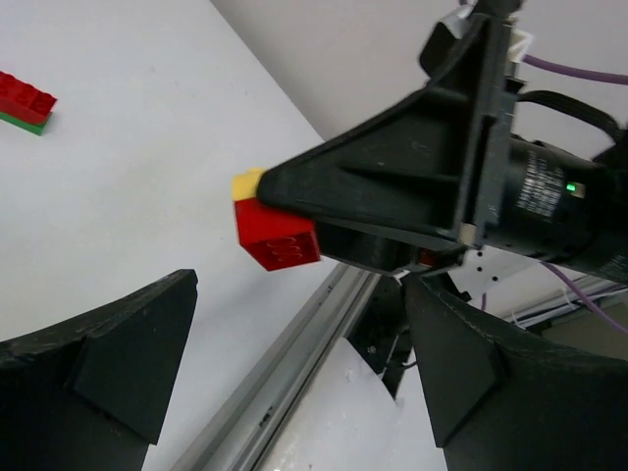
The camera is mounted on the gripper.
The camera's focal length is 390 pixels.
* **claw tip to the yellow brick at [245, 183] distance:** 5.0 centimeters.
* **the small red rectangular plastic brick at [278, 237] fingertip range:** 2.2 centimeters.
